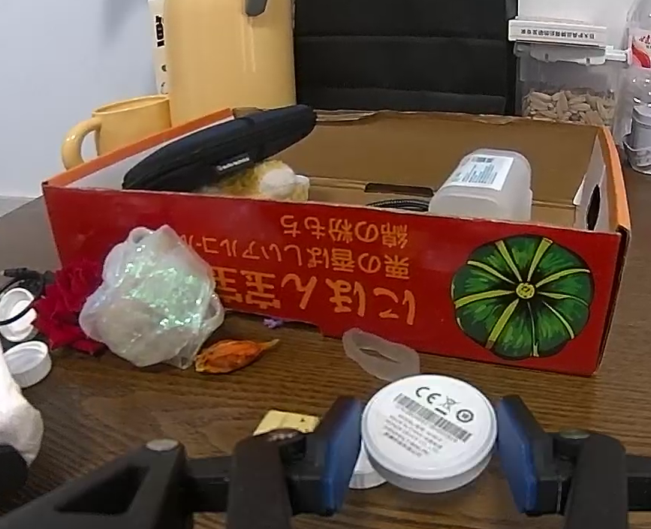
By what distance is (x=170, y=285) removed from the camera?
242 millimetres

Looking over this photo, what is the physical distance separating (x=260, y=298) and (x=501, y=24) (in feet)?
1.378

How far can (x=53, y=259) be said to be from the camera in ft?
1.328

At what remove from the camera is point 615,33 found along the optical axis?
575 millimetres

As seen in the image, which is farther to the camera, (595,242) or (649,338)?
(649,338)

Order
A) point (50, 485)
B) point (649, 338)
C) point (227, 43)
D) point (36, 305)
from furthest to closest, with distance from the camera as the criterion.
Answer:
point (227, 43)
point (36, 305)
point (649, 338)
point (50, 485)

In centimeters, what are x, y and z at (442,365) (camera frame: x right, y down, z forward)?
(5.2, 4.5, 24.3)

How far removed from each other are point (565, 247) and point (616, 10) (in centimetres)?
53.5

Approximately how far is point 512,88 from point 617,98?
0.377 feet

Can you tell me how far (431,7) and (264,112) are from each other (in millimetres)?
300

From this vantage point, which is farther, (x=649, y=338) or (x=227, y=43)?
(x=227, y=43)

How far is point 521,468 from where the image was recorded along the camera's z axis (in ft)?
0.316

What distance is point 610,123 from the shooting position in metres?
0.507

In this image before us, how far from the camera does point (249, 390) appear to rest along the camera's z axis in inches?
9.49

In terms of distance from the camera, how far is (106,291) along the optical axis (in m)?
0.245

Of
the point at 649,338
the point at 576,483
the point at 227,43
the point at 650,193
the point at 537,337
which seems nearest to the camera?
the point at 576,483

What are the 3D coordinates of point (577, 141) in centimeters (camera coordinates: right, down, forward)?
(18.8, -9.6, 38.7)

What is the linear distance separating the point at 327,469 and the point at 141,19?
0.935 metres

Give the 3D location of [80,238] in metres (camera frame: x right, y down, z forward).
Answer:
(-0.151, -0.016, 0.320)

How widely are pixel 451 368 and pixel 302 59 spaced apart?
50.4 cm

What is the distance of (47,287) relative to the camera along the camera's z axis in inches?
11.51

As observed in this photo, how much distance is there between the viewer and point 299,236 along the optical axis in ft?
0.822

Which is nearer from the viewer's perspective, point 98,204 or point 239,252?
point 239,252
